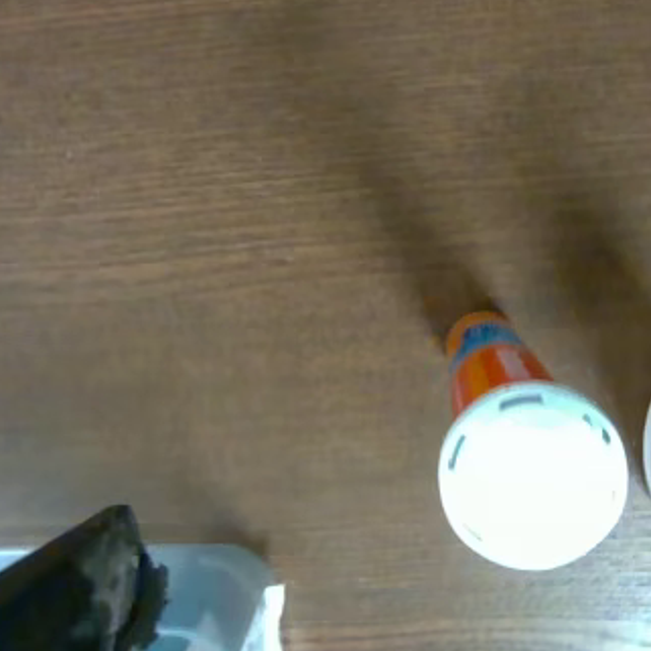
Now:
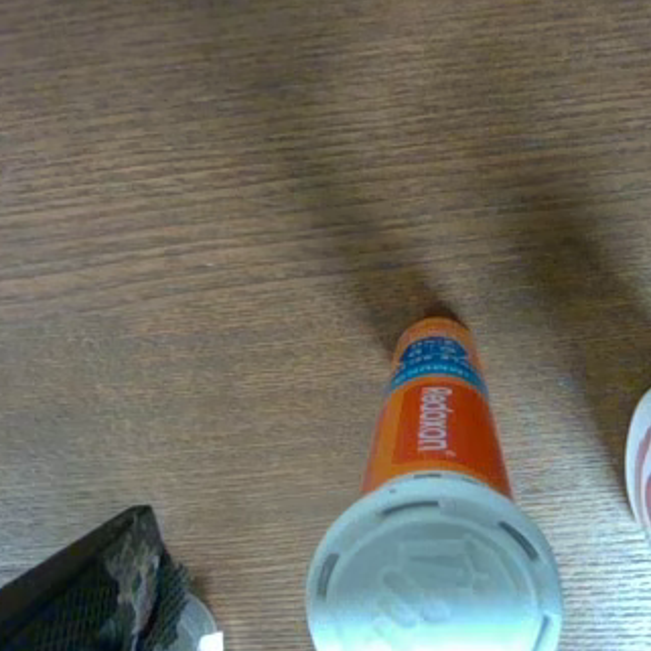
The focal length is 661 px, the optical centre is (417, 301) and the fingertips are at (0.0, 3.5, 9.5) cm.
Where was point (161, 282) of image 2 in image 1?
[245, 273]
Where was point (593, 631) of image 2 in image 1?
[610, 599]
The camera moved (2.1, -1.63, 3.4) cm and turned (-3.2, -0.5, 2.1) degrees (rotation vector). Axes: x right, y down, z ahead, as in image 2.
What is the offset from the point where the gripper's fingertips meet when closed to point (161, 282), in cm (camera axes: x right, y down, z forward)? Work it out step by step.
Same point in image 1: (245, 273)
Lens distortion: small
With the camera's turn undone = (245, 273) rotated by (3.2, 0.5, -2.1) degrees = (249, 242)
Parallax in x = 249 - 161 = 88 px
Pixels from centre = 249 - 417 = -168 px
Depth = (focal length * move right - pixels from centre * move ahead) / parallax = (661 * 2.1 - (-168) * 3.4) / 88 = (1388.1 - (-571.2)) / 88 = 1959.3 / 88 = 22.3 cm
Right of the camera = (x - centre x) * depth / focal length = (161 - 417) * 22.3 / 661 = -8.6 cm
Down from the camera = (y - centre y) * depth / focal length = (282 - 301) * 22.3 / 661 = -0.6 cm
Offset = (right, down, depth) - fingertips = (-8.6, -0.6, 22.3) - (0.0, 3.5, 9.5) = (-8.6, -4.1, 12.8) cm
If I closed now, would that point be between the fingertips? no
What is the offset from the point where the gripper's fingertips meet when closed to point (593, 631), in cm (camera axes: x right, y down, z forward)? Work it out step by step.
Same point in image 1: (610, 599)
Lens distortion: small
With the camera's turn undone = (610, 599) rotated by (3.2, 0.5, -2.1) degrees = (622, 549)
Parallax in y = 549 - 631 = -82 px
Pixels from centre = 549 - 301 = 248 px
Depth = (focal length * move down - pixels from centre * move ahead) / parallax = (661 * (-1.63) - 248 * 3.4) / (-82) = (-1077.43 - 843.2) / (-82) = -1920.63 / (-82) = 23.4 cm
Right of the camera = (x - centre x) * depth / focal length = (593 - 417) * 23.4 / 661 = 6.2 cm
Down from the camera = (y - centre y) * depth / focal length = (631 - 301) * 23.4 / 661 = 11.7 cm
Offset = (right, down, depth) - fingertips = (6.2, 11.7, 23.4) - (0.0, 3.5, 9.5) = (6.2, 8.2, 13.9) cm
If I closed now, would that point be between the fingertips? no
